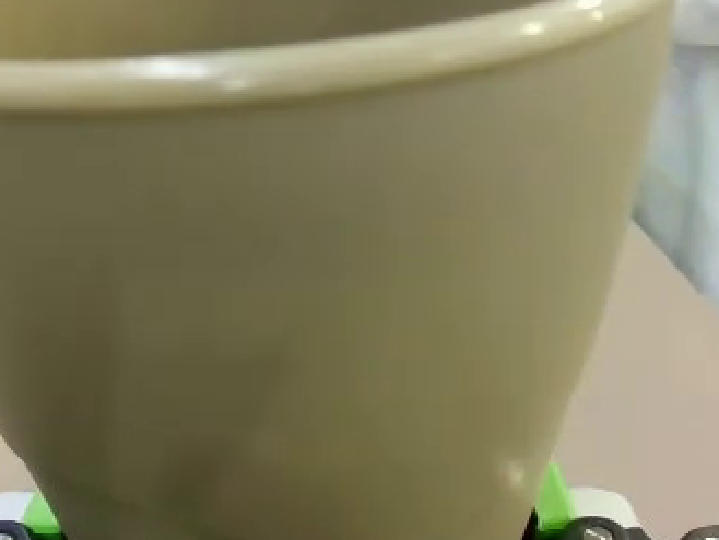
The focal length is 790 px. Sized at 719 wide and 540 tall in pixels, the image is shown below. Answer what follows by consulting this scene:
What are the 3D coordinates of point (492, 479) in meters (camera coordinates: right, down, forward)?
(0.014, 0.022, 0.081)

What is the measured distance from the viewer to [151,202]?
1.97 inches

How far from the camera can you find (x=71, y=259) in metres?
0.053

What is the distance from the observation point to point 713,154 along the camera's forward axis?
49.3cm

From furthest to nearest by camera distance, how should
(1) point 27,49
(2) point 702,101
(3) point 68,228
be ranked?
(2) point 702,101, (1) point 27,49, (3) point 68,228

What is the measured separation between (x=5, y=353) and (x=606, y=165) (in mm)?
52

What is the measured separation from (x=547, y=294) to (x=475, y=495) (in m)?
0.026

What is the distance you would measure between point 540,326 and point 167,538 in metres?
0.043

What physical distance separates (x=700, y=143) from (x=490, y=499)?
0.481 meters

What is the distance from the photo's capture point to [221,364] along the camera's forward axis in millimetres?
59

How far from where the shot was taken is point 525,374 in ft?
0.236

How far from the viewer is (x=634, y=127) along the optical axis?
0.206 feet

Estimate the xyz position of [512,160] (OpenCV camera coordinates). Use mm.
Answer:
(11, -7, 54)

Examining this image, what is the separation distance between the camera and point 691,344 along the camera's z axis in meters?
0.299

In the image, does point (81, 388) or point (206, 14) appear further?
point (206, 14)

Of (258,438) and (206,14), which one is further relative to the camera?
(206,14)

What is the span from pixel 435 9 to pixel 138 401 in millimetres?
70

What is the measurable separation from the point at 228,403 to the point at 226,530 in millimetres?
20

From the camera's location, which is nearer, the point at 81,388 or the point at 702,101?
the point at 81,388

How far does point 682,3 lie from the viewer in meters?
0.417

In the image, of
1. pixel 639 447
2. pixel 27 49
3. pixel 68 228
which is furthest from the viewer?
pixel 639 447

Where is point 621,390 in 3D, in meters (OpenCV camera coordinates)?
(0.097, 0.045, 0.282)

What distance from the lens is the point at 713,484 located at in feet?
0.791
